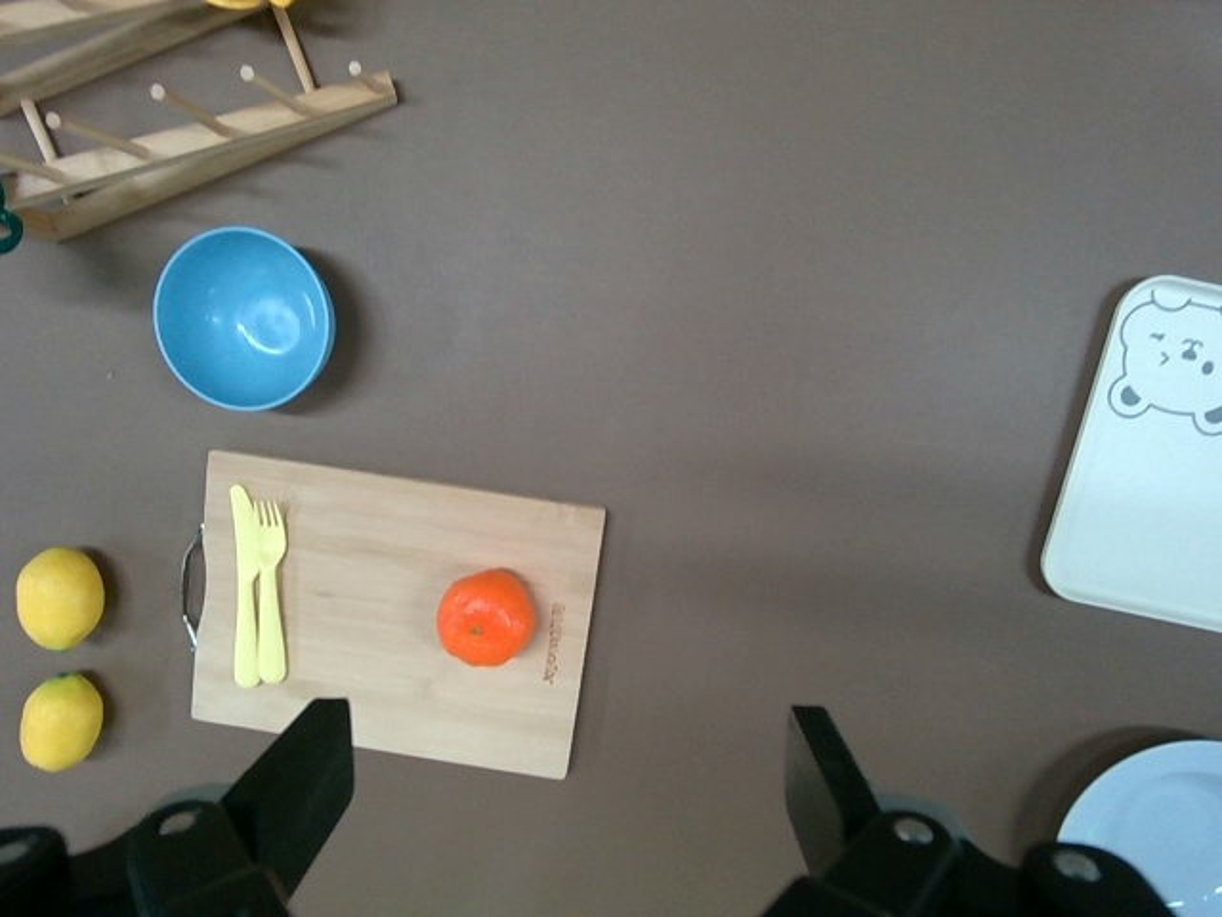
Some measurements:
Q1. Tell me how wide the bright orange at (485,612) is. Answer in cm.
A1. About 7.1 cm across.

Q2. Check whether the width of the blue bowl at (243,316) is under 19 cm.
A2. Yes.

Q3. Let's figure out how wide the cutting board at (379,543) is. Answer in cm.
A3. About 32.0 cm across.

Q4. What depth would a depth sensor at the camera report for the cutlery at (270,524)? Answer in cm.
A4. The cutlery at (270,524) sits about 60.1 cm away.

